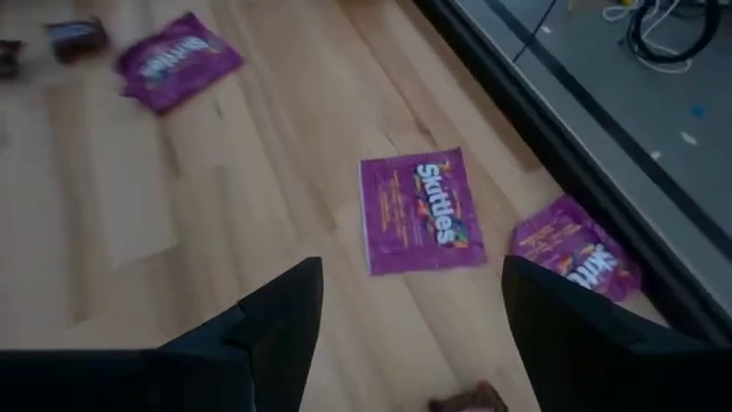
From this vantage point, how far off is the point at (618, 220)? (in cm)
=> It's 22.9 cm away.
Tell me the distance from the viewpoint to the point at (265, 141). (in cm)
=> Roughly 27.2 cm.
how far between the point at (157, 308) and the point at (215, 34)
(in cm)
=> My estimate is 23.7 cm.
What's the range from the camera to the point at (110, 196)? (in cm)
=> Around 24.8 cm.
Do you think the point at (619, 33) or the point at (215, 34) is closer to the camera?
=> The point at (215, 34) is closer to the camera.
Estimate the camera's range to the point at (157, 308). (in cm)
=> I'd estimate 21.4 cm.
